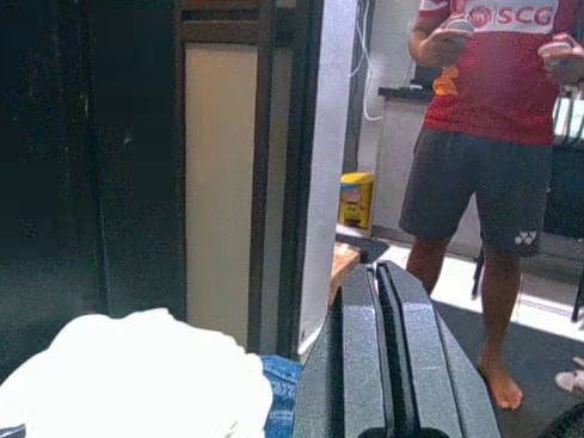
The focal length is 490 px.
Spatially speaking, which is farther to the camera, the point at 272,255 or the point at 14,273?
the point at 272,255

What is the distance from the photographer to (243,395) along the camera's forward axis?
35.7 centimetres

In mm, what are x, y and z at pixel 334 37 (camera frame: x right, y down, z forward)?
(104, -439, 1160)

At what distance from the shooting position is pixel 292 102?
3.619 ft

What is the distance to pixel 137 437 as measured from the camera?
29.6cm

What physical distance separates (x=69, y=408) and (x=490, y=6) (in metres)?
1.164

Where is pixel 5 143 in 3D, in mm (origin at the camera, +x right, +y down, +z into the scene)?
(-183, -48, 320)

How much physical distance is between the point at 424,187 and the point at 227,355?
956 millimetres

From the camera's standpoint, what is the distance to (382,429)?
6.9 centimetres

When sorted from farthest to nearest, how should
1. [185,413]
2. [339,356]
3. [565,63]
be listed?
1. [565,63]
2. [185,413]
3. [339,356]

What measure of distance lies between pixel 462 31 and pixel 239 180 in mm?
630

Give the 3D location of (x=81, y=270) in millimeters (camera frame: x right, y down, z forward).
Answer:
(-168, 41, 400)

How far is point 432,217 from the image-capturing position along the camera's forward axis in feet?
4.090

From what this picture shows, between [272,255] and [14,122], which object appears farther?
[272,255]

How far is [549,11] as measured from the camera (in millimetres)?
1057

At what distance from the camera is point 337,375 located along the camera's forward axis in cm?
7.9

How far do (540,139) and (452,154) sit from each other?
215 millimetres

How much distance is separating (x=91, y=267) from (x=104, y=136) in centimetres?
10.8

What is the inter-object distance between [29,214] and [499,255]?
1.157 m

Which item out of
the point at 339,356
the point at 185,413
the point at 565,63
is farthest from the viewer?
the point at 565,63

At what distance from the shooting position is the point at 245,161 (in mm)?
1078

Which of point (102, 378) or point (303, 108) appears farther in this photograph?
point (303, 108)

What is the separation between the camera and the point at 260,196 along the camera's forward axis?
1.075 m
